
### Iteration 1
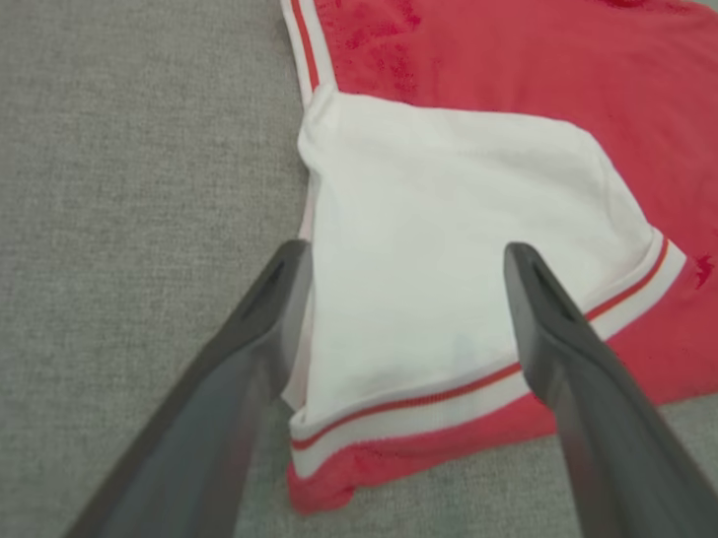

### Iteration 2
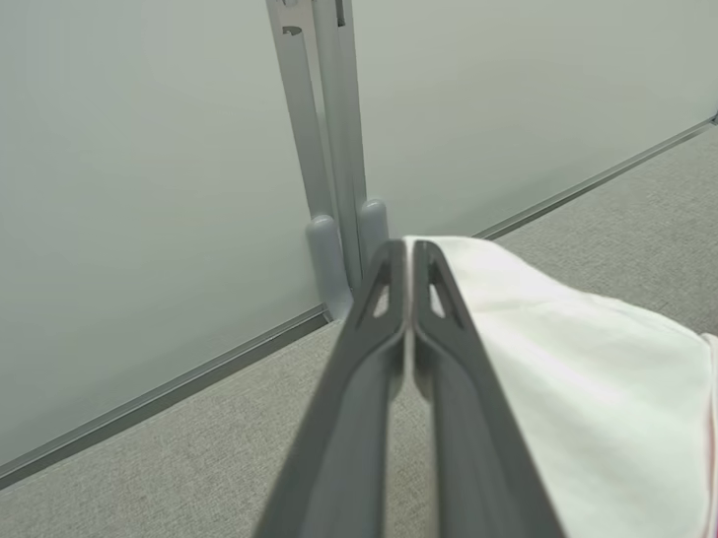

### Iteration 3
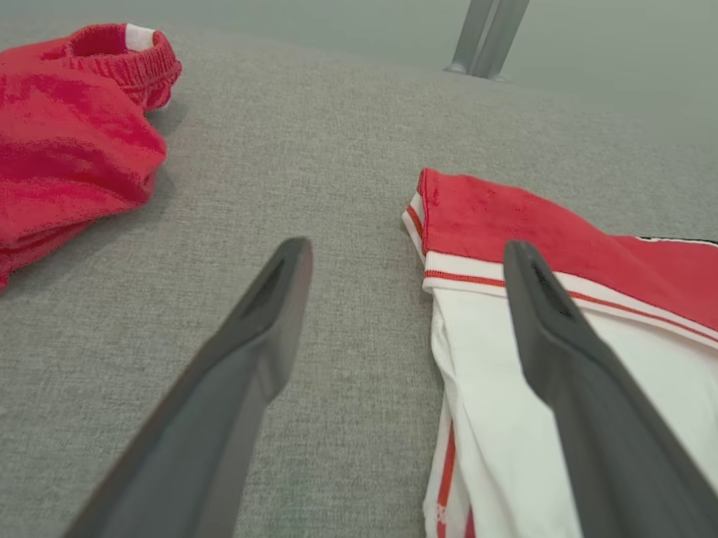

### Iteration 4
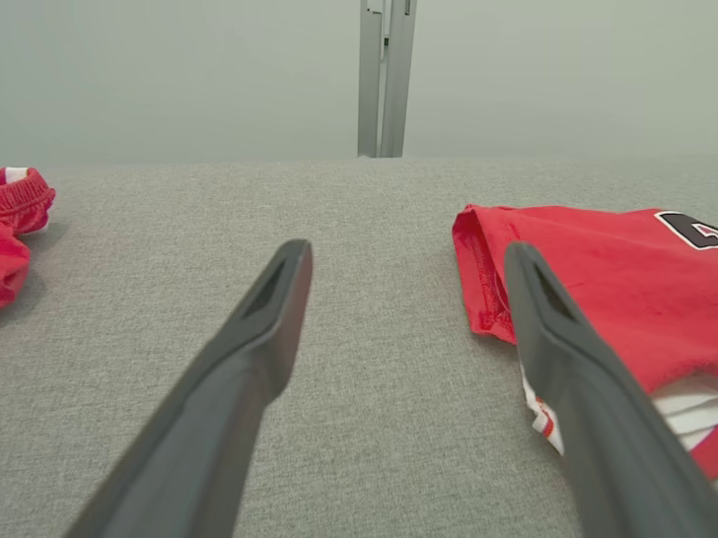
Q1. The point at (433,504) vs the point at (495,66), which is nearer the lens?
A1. point at (433,504)

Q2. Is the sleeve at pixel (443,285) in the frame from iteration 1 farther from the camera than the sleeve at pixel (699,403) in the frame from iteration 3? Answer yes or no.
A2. no

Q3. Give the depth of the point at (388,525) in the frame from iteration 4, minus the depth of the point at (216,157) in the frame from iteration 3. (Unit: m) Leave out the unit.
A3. -0.070

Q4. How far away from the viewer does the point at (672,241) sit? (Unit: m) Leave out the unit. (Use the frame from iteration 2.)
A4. 0.362

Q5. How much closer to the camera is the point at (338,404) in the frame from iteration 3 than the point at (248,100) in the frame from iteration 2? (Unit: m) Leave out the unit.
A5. 0.283

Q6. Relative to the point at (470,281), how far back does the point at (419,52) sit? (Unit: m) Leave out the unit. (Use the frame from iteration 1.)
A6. 0.041

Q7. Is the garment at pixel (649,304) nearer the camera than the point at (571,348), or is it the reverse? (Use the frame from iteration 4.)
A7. point at (571,348)

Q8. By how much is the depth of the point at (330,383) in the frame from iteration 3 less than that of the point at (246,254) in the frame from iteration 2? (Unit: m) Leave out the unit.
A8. 0.401

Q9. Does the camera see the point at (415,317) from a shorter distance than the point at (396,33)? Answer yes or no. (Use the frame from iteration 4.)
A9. yes

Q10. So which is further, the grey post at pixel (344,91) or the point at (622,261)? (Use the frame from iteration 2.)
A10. grey post at pixel (344,91)

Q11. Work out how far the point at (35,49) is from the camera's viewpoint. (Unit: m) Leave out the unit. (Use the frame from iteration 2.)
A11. 0.369

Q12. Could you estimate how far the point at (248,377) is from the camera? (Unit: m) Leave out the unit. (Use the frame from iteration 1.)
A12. 0.076

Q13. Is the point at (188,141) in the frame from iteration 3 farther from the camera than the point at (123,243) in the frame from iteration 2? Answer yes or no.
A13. no

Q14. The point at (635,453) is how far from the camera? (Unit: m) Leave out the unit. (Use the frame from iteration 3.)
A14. 0.061

